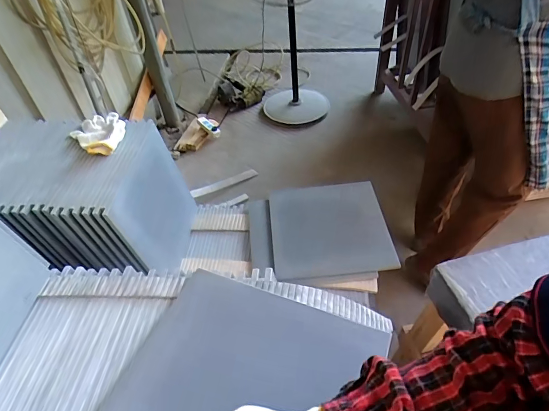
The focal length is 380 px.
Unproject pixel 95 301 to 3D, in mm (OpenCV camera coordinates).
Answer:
(-280, 150, 591)

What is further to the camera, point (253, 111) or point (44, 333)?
point (253, 111)

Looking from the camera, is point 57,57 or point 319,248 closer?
point 319,248

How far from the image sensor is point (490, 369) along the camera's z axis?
32.4 cm

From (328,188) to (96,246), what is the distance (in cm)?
62.1

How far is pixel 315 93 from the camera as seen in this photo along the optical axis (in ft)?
8.98

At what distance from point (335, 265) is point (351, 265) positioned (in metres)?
0.04

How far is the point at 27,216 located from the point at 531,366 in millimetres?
842

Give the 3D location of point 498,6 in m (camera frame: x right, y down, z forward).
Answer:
(0.466, -0.413, 0.786)

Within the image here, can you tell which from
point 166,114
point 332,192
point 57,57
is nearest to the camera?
point 332,192

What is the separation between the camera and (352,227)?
997mm

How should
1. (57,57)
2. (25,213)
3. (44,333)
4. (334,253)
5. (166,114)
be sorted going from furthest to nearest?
(166,114) → (57,57) → (334,253) → (25,213) → (44,333)

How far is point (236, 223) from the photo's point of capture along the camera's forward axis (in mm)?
1093

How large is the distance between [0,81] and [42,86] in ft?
0.62

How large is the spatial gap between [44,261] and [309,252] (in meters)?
0.58

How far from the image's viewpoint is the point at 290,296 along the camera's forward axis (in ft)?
1.87

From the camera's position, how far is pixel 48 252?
841mm

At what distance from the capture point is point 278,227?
3.351ft

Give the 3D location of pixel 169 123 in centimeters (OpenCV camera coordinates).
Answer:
(-69.5, -54.2, 250.9)

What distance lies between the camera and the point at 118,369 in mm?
518

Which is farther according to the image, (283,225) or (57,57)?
(57,57)

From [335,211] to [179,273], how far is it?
0.54m

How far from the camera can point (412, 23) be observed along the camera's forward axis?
53.21 inches
